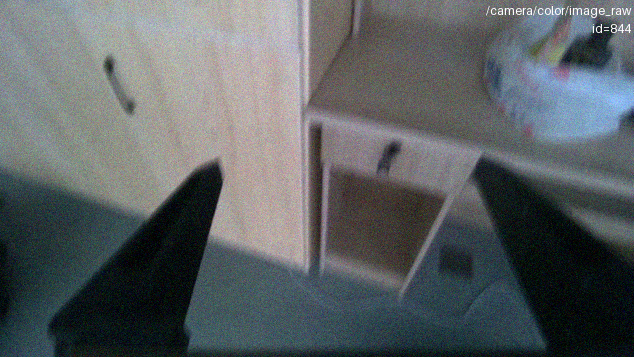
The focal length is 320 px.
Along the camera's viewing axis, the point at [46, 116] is 80 centimeters out.
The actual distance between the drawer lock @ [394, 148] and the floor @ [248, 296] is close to 65 centimeters.
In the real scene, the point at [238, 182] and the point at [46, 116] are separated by 52 centimeters, point to point.
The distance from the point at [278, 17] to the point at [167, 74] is 25 centimeters.
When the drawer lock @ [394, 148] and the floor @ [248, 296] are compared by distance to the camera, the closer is the drawer lock.
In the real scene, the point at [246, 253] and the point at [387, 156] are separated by 65 centimeters, point to point.
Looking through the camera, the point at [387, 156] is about 56 centimeters away.
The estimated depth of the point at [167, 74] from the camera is 58 centimeters.
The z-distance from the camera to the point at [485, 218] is 108 centimeters.
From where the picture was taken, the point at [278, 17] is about 45 centimeters away.
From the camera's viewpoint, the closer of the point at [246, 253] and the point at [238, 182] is the point at [238, 182].
